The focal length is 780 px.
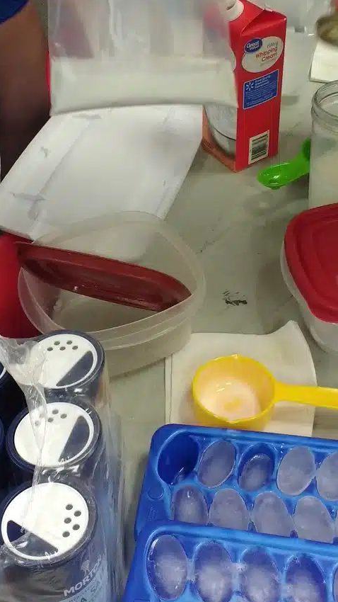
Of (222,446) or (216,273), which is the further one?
(216,273)

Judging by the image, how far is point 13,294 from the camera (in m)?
0.65

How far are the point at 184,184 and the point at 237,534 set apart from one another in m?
0.43

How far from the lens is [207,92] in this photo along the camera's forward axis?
714 millimetres

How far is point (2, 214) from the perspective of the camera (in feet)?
2.46

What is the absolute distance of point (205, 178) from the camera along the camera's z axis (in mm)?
809

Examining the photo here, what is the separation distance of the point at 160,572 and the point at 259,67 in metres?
0.48

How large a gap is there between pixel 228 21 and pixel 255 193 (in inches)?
6.9

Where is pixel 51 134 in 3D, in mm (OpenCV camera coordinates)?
(-129, -182, 842)

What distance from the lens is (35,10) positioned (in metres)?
1.08

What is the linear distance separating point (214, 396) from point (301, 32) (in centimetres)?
56

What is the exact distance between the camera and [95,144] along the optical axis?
83cm

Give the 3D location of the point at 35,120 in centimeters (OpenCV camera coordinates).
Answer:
(-18, -24, 101)

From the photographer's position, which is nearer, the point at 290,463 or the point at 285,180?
the point at 290,463

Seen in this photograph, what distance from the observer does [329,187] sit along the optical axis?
73cm

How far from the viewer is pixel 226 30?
0.69 metres

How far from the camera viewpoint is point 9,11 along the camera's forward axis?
1.00 m

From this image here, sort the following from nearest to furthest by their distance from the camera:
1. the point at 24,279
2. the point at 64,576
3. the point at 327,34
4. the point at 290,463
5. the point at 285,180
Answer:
the point at 64,576, the point at 290,463, the point at 24,279, the point at 285,180, the point at 327,34

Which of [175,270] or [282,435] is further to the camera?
[175,270]

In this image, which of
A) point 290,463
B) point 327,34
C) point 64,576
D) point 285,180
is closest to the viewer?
point 64,576

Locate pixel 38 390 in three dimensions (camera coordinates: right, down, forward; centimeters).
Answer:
(-7, 5, 45)

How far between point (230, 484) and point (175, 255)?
9.3 inches

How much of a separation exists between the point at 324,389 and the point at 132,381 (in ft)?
0.49
